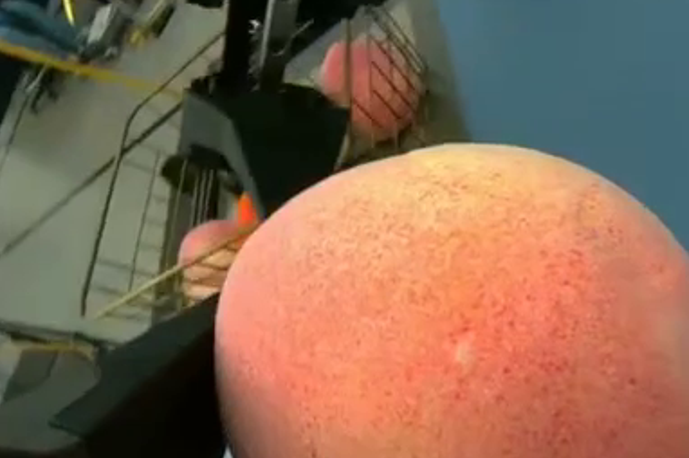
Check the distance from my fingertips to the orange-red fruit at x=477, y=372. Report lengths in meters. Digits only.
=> 0.045
